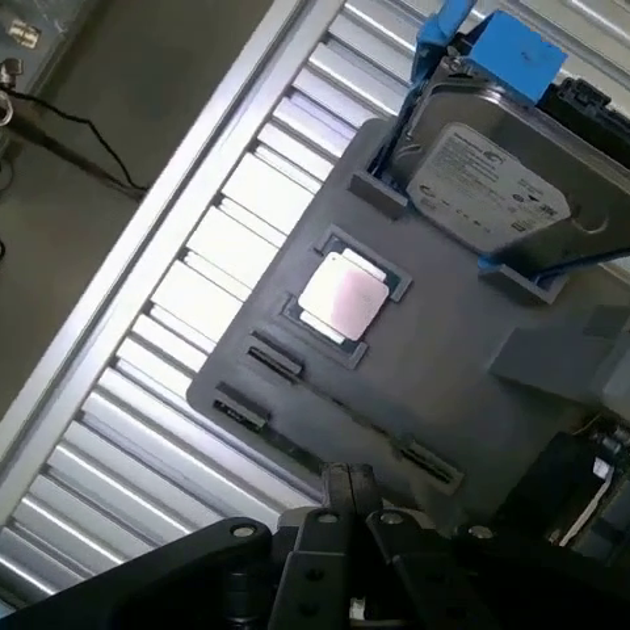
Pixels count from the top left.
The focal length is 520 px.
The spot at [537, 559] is 23 centimeters above the table.
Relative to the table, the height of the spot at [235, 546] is 23 centimeters.
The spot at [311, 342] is 2 centimeters above the table.
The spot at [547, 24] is 0 centimeters above the table.
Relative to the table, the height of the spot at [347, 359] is 2 centimeters.
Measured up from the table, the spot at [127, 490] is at 0 centimeters.
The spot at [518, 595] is 23 centimeters above the table.
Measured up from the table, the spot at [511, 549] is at 23 centimeters.
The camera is 32 centimeters above the table.
